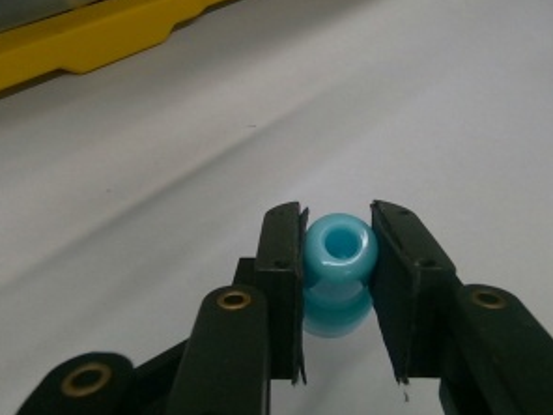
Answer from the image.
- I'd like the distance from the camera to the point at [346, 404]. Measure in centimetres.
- Approximately 12.7 cm.
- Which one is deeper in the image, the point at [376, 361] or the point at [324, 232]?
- The point at [376, 361].
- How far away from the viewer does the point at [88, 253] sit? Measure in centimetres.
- Approximately 15.3 cm.
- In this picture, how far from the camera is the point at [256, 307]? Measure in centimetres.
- Approximately 6.9 cm.
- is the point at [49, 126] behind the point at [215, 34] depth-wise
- No.
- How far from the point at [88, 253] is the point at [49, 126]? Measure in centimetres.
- Approximately 7.3 cm.
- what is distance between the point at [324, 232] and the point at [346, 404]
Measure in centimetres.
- Approximately 7.0 cm.
